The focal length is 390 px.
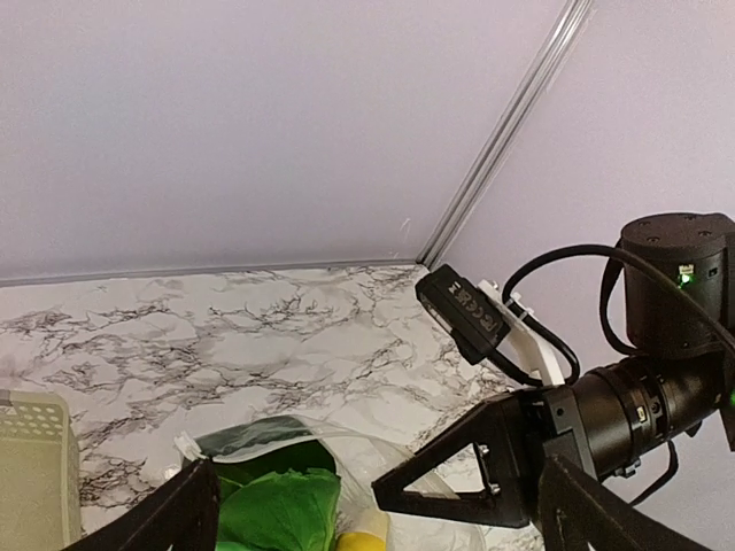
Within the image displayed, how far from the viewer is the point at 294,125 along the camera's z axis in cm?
49.5

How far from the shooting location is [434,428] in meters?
0.525

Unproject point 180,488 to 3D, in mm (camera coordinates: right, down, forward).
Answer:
(-45, 48, 74)

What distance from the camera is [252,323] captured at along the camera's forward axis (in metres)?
0.535

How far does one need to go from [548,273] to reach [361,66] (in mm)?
459

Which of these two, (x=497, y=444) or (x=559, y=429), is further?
(x=497, y=444)

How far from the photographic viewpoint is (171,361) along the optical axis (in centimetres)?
43.6

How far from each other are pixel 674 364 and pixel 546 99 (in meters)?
0.614

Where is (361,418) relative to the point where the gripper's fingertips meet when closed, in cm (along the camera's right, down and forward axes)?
(-1.9, 12.6, 40.1)

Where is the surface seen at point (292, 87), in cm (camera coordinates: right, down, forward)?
(-10.7, -25.3, 45.2)

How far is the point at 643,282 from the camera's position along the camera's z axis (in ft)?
0.488

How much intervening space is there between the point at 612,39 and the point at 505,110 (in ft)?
0.815

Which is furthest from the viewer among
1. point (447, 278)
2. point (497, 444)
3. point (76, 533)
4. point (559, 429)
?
point (76, 533)

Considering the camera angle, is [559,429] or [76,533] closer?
[559,429]

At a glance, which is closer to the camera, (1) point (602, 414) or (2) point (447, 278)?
(1) point (602, 414)

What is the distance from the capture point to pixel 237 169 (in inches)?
19.69

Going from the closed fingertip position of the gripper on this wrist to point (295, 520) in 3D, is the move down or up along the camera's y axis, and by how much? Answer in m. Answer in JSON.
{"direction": "down", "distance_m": 0.087}

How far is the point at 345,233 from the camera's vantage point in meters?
0.695

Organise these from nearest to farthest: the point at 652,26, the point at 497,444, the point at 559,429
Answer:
the point at 559,429
the point at 497,444
the point at 652,26

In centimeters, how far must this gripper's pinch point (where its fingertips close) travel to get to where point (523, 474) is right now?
10.3

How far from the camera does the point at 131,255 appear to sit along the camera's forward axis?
49.8 centimetres

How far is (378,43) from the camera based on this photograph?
0.455m

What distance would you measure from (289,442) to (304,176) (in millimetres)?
443

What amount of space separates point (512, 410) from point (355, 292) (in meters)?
0.520

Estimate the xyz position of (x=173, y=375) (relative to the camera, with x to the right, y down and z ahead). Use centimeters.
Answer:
(-24.6, 11.3, 42.3)

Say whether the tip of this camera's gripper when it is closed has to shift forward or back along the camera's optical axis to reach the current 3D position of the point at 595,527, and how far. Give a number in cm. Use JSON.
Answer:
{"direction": "back", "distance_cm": 3.2}

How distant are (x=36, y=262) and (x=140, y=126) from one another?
0.259 m
